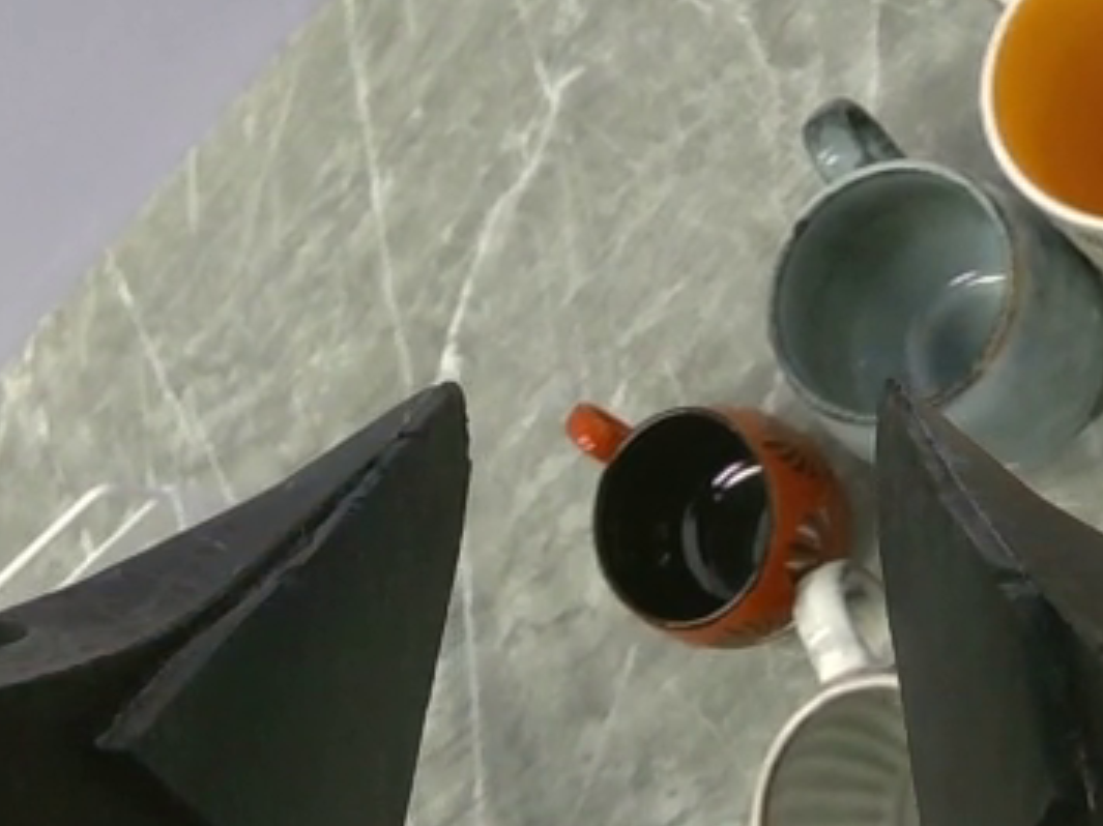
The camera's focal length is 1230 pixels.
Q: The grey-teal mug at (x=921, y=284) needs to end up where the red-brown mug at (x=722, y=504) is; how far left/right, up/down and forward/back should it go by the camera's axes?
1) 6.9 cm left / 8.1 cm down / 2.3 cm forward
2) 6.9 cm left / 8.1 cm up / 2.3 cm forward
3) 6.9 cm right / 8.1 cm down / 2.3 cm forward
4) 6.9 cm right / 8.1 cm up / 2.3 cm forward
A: 1
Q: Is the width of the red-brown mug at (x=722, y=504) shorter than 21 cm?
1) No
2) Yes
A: 2
